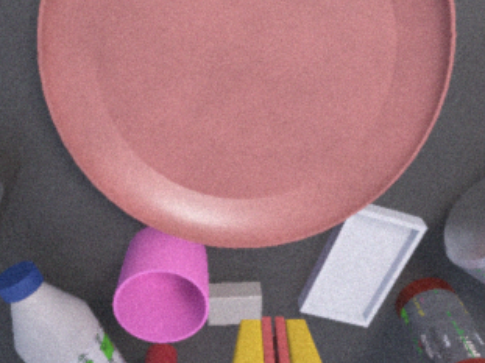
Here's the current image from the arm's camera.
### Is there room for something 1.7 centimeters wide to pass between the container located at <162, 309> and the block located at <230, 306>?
No.

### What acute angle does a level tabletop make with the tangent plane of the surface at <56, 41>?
43°.

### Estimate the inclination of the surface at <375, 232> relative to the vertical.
90°.

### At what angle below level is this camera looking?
63°.

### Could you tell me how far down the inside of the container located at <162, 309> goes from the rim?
5.4 centimeters.

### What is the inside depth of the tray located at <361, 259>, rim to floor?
1.0 centimeters.

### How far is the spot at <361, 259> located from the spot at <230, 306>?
10.6 centimeters.

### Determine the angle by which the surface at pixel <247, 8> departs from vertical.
90°.

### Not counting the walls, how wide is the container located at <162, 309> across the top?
5.9 centimeters.

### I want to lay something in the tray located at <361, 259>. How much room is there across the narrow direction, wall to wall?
5.1 centimeters.

